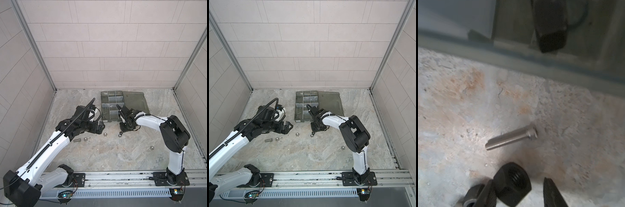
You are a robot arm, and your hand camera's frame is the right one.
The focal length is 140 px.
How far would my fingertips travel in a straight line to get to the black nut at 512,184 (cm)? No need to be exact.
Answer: The Euclidean distance from the gripper fingertips to the black nut at 512,184 is 1 cm.
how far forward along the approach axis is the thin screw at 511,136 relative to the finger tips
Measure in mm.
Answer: Only counting the approach direction, the thin screw at 511,136 is forward of the fingertip plane by 13 mm.
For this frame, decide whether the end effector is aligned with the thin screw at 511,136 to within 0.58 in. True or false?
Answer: false
